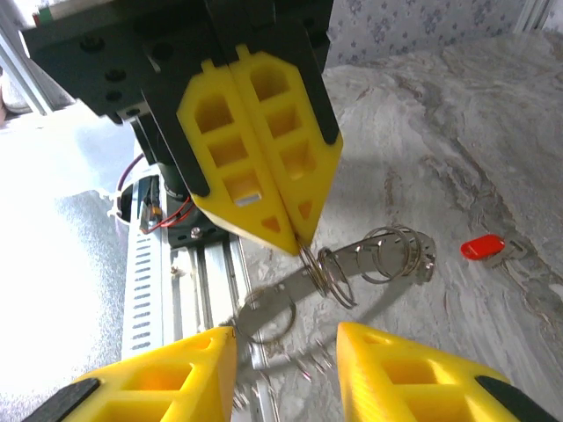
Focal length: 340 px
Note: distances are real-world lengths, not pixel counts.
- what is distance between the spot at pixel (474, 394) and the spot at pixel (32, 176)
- 61.4 cm
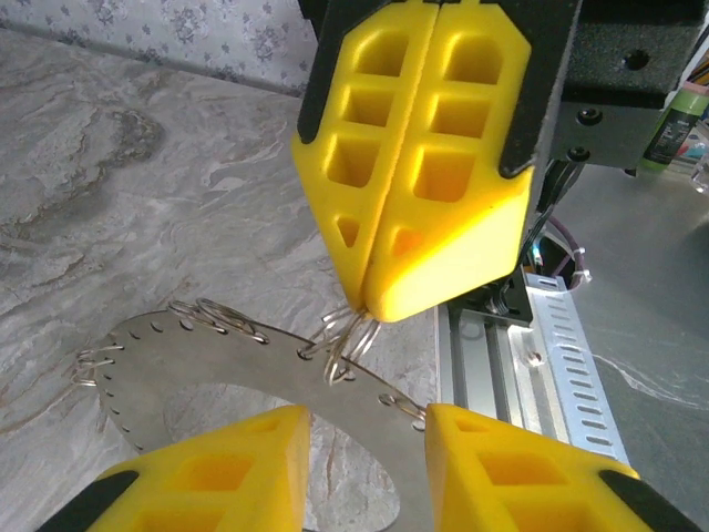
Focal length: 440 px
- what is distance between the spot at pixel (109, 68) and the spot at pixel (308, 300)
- 44.1 cm
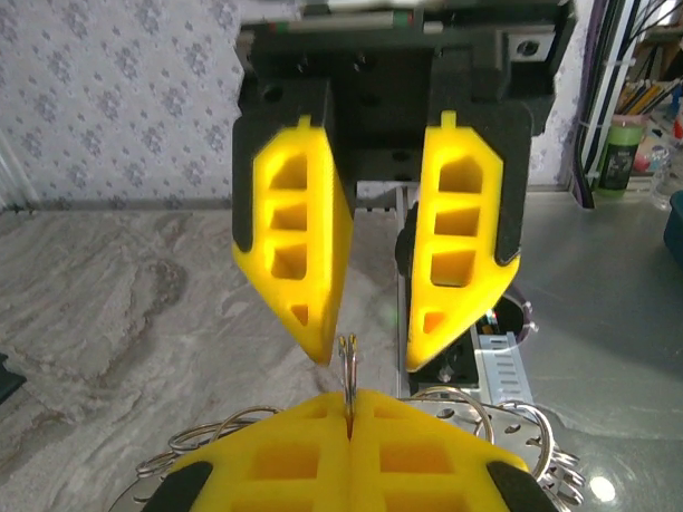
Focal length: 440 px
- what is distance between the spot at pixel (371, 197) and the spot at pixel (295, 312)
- 68.2 cm
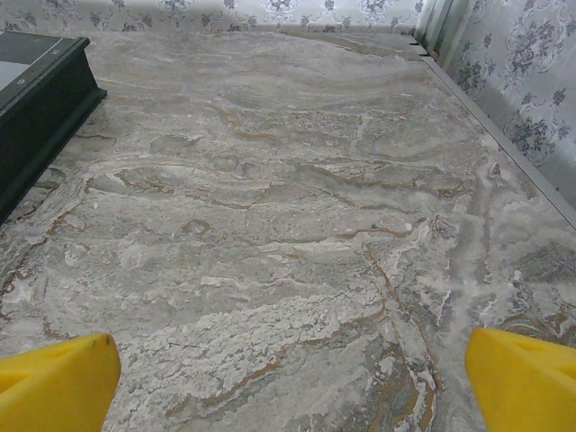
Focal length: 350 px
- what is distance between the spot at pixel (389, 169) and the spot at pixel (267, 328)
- 14.1 cm
